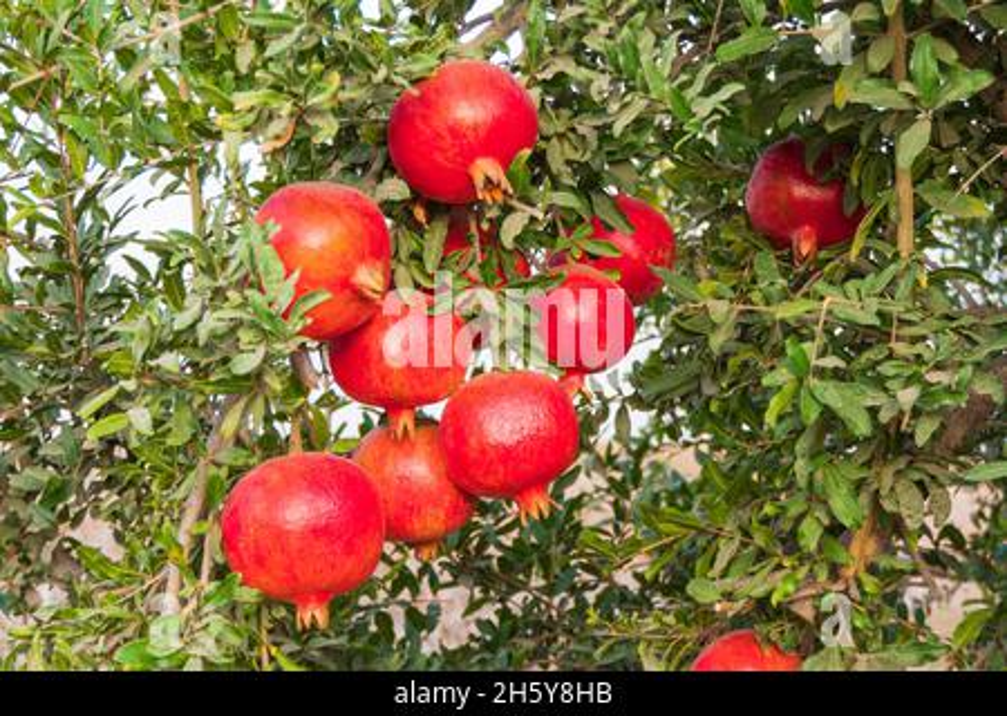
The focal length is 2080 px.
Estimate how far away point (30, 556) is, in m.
1.63
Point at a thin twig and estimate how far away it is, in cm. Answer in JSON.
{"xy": [72, 245], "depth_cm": 148.7}
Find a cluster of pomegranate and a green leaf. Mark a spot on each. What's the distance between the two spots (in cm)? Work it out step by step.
Cluster of pomegranate: pixel (433, 356), depth ~ 120.3 cm
Green leaf: pixel (925, 70), depth ~ 123.8 cm
Difference in the image plane ~ 33.7 cm
Depth difference = 123.8 - 120.3 = 3.5 cm
Distance = sqrt(difference in the image plane**2 + depth difference**2) = sqrt(33.7**2 + 3.5**2) = 33.9 cm
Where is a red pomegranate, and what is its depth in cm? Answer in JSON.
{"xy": [305, 531], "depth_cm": 113.1}
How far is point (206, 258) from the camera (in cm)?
115.5
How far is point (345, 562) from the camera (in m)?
1.15
